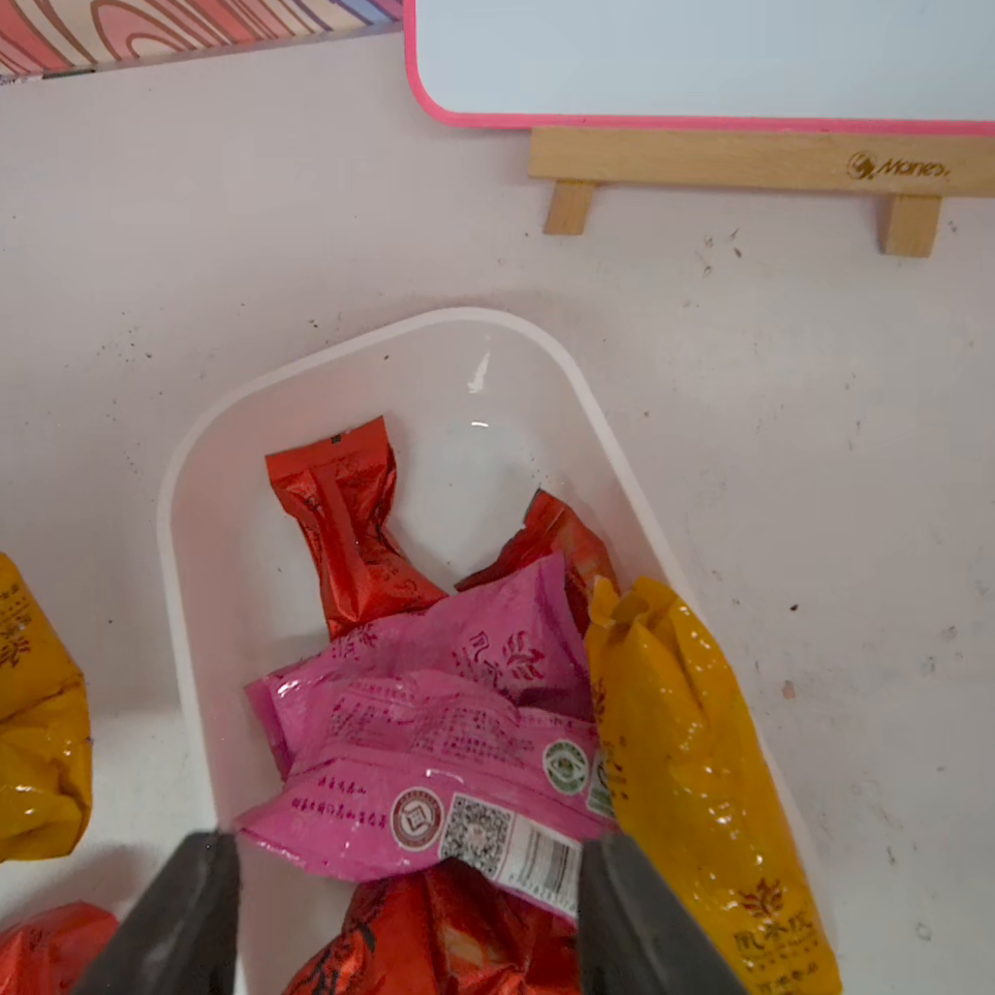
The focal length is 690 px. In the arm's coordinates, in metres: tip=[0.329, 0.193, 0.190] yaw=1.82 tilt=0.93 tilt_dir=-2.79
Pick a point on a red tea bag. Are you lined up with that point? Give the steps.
Red tea bag: at (333, 477)
Where the gripper would land if it went straight down: (481, 861)
Gap right in the picture: about -0.060 m
Gap up in the picture: about 0.130 m
Picture right, in the arm's axes = (cos(yaw), sin(yaw)) = (cos(1.82), sin(1.82)) = (-0.247, 0.969)
Picture up, in the arm's axes = (-sin(yaw), cos(yaw)) = (-0.969, -0.247)
Move = gap right * picture right + gap up * picture up = -0.060 * (-0.247, 0.969) + 0.130 * (-0.969, -0.247) = (-0.111, -0.090) m
New position = tip + move = (0.329, 0.193) + (-0.111, -0.090) = (0.218, 0.103) m
Distance to move = sqrt((-0.111)^2 + (-0.090)^2) = 0.143 m
Lined up (within 0.02 m)? 0.143 >= 0.02, so no
